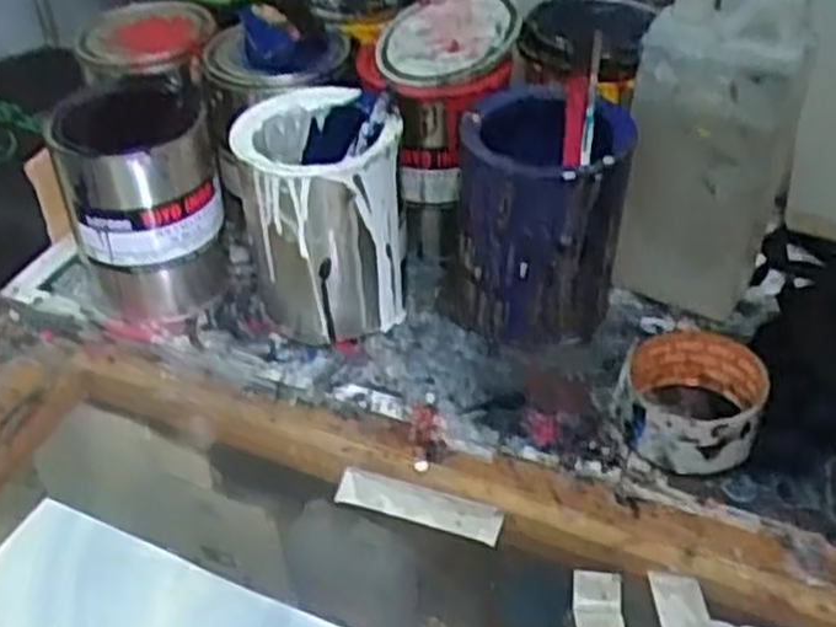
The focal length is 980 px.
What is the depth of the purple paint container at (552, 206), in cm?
67.1
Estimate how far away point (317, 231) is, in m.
0.626
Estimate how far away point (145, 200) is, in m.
0.659
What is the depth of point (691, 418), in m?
0.575
